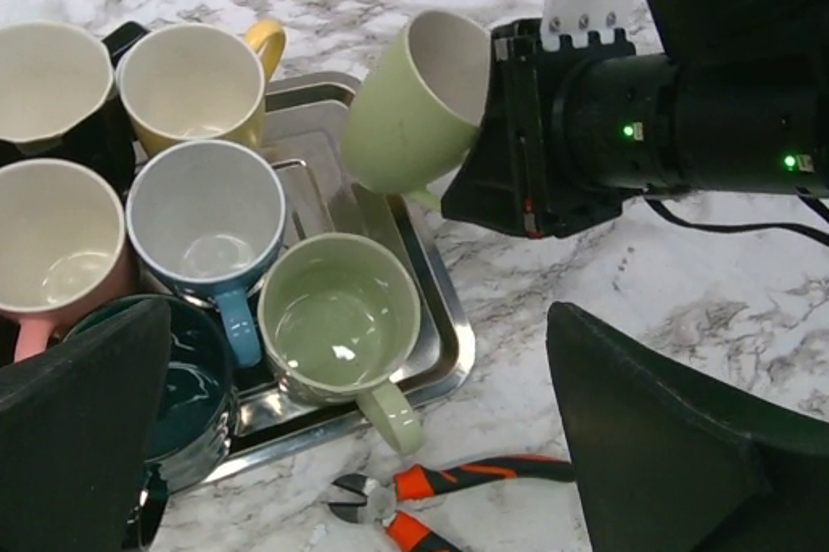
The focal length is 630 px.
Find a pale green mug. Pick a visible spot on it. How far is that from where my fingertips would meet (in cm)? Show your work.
Where the fingertips would meet: at (358, 316), depth: about 14.9 cm
Pale green mug: at (422, 100), depth: about 32.5 cm
Forward = object depth - fingertip depth = 32.5 - 14.9 = 17.6 cm
Right of the fingertips: about 2.5 cm
Down from the fingertips: about -8.9 cm
Distance = sqrt(forward^2 + right^2 + down^2) = sqrt(17.6^2 + 2.5^2 + (-8.9)^2) = 19.9 cm
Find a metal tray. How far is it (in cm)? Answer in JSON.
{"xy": [446, 325], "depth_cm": 43.2}
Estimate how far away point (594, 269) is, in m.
0.478
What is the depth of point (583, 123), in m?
0.264
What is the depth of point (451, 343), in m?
0.429
